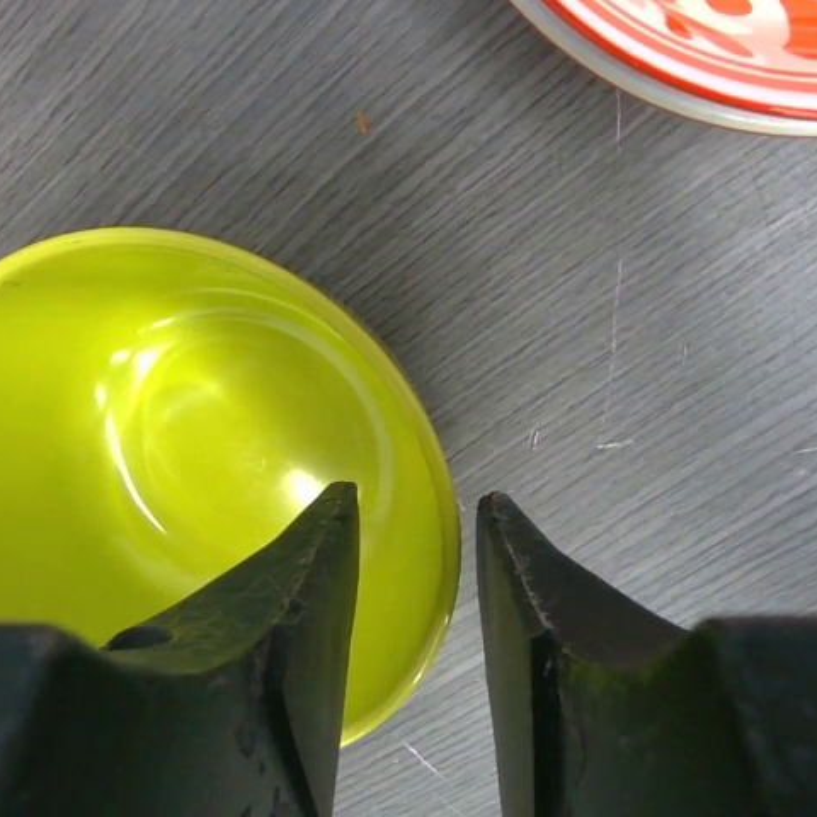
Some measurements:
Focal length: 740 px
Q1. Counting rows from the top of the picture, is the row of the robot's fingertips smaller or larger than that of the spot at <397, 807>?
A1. Smaller

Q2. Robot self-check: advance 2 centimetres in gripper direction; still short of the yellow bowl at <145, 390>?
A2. Yes

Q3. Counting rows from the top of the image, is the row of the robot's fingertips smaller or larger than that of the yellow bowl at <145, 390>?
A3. Larger

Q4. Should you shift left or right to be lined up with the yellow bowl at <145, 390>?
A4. Left

